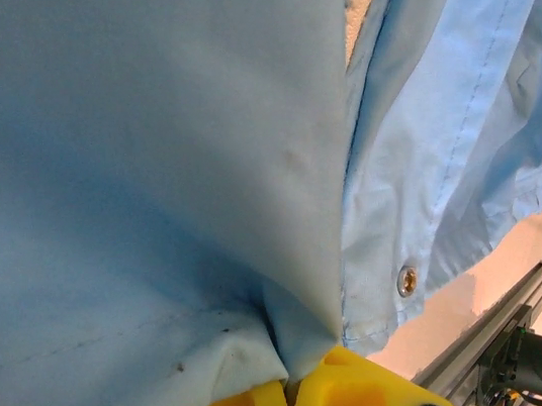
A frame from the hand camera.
1. distance camera the spot at pixel (510, 385)
In centimetres, please. No need to be exact. Return JSON.
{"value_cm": 40}
2. What's the distance to the spot at pixel (146, 307) from the camera position in centimetres? No need to be exact. Return JSON.
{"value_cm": 7}
3. How far does the camera sit from the spot at pixel (277, 142) in centimetres? No need to be exact. Return JSON.
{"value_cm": 7}
4. how far away is the spot at pixel (84, 290) from the camera in this shot
In centimetres, please. No need to be exact. Return JSON.
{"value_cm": 6}
